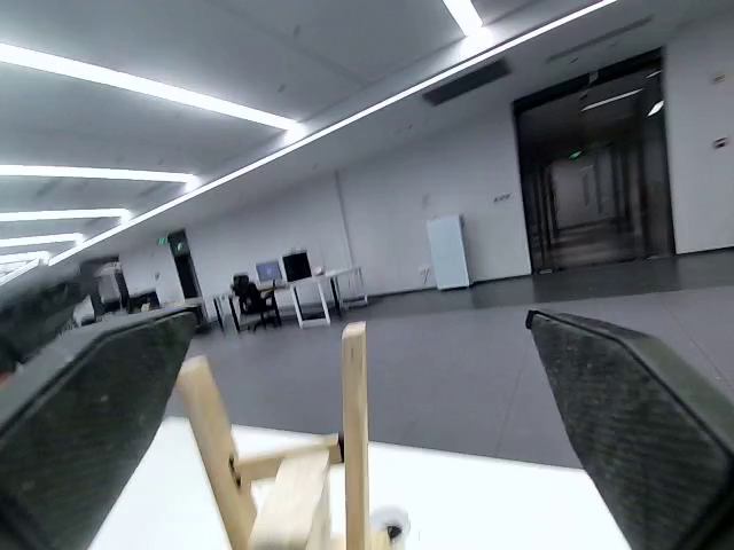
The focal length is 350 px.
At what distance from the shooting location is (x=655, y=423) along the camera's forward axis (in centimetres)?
6.1

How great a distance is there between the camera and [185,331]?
93mm

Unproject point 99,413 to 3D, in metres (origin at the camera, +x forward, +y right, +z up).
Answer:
(0.067, -0.051, -0.023)

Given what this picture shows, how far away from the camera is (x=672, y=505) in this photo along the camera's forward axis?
0.192 ft

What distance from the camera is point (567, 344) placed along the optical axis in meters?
0.083

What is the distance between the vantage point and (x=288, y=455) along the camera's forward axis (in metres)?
0.271

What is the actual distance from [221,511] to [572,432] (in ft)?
0.911

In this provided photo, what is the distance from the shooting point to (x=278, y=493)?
24.6 cm

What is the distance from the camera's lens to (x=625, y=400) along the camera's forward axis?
0.216 feet

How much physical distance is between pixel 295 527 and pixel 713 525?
22.2 centimetres

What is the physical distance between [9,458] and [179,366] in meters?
0.040

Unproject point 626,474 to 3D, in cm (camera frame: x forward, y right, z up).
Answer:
(6.7, 5.0, -3.5)

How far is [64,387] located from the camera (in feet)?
0.203

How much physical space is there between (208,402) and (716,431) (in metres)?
0.274

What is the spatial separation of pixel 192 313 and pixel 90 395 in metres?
0.034

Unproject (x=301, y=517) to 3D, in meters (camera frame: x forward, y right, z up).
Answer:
(0.225, -0.041, -0.144)

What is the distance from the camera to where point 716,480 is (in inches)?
2.05
